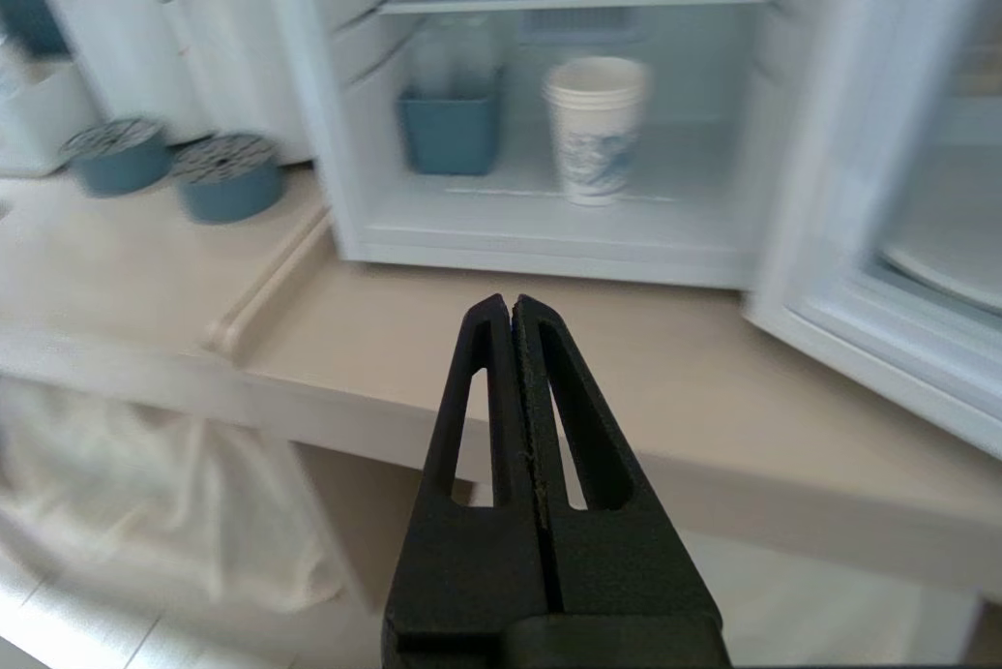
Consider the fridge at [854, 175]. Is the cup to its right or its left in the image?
left
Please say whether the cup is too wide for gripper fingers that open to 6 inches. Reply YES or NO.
NO
